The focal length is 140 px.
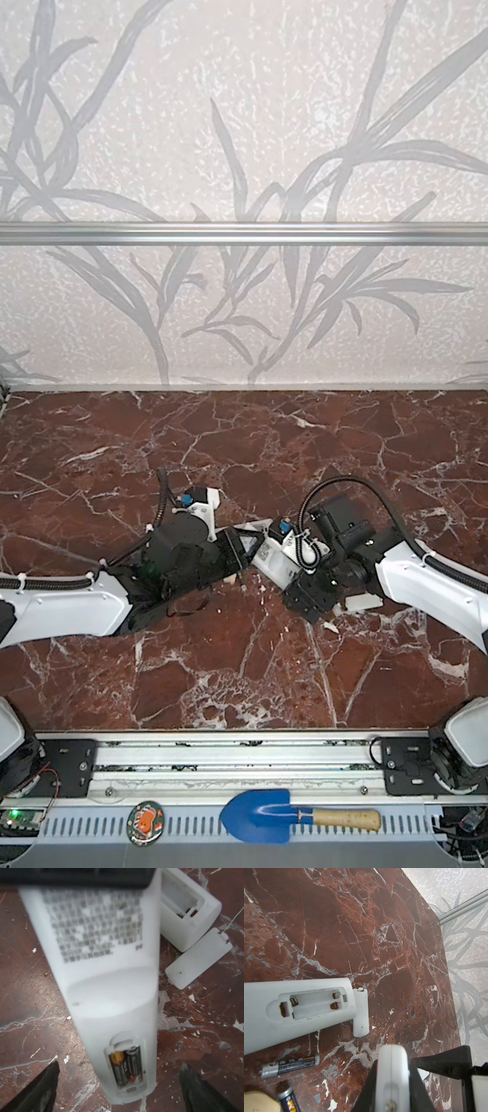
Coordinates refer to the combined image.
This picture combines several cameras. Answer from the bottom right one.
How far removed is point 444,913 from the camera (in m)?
0.596

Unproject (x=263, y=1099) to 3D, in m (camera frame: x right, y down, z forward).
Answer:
(-0.074, 0.077, 0.121)

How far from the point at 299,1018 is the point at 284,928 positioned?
0.299ft

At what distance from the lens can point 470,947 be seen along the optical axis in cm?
52.9

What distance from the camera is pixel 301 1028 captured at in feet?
0.448

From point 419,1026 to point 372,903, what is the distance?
0.852ft

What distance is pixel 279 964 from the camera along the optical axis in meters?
0.154

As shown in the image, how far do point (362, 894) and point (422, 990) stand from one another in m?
0.238

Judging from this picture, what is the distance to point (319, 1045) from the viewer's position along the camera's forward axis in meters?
0.161

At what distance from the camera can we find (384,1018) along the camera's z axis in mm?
230

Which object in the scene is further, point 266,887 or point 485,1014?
point 485,1014

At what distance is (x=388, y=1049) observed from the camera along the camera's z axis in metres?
0.069

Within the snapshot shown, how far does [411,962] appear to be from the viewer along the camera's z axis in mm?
329

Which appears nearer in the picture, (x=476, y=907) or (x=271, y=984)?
(x=271, y=984)

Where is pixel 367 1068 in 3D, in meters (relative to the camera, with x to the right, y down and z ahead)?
(0.004, 0.101, 0.191)

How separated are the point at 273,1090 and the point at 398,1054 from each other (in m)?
0.121

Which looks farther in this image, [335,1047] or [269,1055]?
[335,1047]
